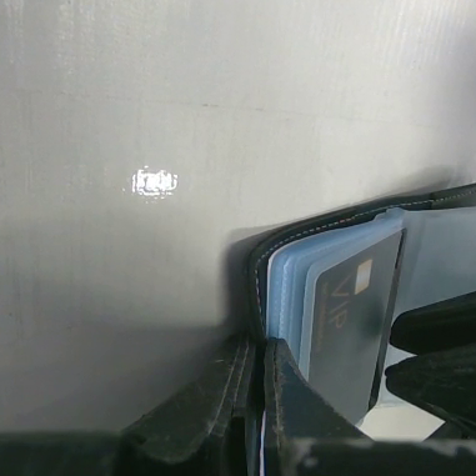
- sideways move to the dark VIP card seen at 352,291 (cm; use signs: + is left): -2.9
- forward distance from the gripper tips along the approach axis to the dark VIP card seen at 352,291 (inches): 0.8
